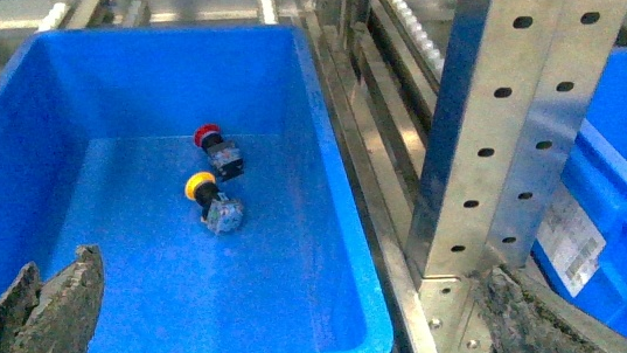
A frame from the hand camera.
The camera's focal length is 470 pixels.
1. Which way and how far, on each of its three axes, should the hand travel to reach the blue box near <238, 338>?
23 mm to the left; 279 mm down; 219 mm forward.
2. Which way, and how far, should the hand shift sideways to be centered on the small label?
259 mm to the right.
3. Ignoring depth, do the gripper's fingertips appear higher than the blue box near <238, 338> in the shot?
Yes.
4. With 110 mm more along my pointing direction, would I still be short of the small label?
Yes.
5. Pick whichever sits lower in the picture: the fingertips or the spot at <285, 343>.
The spot at <285, 343>.
